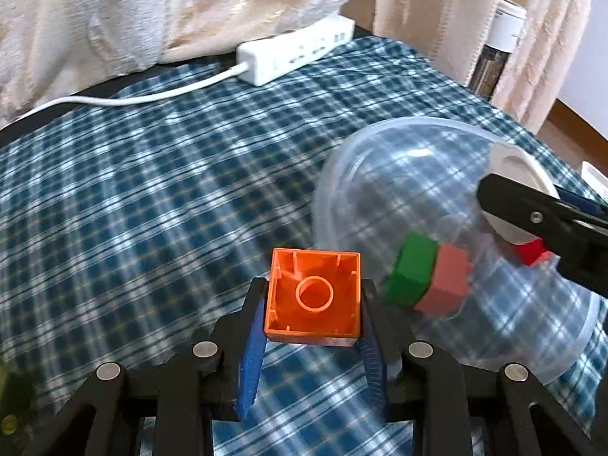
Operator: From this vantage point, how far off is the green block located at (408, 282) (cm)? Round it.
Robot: Approximately 17 cm.
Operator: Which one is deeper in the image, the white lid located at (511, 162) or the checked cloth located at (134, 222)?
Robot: The checked cloth.
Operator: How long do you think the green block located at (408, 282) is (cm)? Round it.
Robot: Approximately 4 cm.
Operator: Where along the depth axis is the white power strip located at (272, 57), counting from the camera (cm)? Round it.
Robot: Approximately 33 cm.
